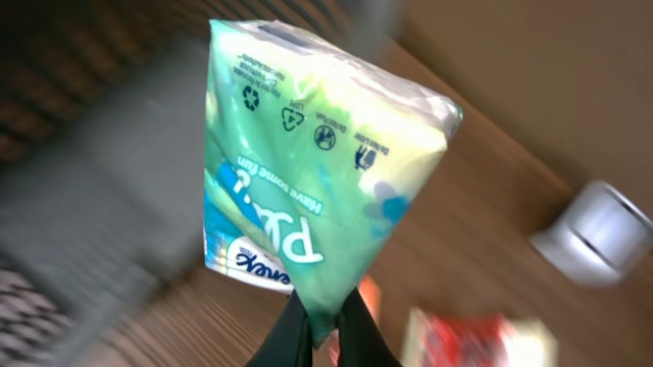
How far back is the spot at pixel 507,142 relative to the spot at pixel 170,228, as seen by the camera?
Approx. 16.7 centimetres.
Is the gap between the camera and the spot at pixel 106,349 smaller than 100 centimetres?
Yes.
What's the straight distance from the spot at pixel 170,228 over to the spot at pixel 623,118?
Approx. 61.5 centimetres.
From the camera's point of view, which is nearer: the spot at pixel 619,280 or the spot at pixel 267,303?
The spot at pixel 267,303.
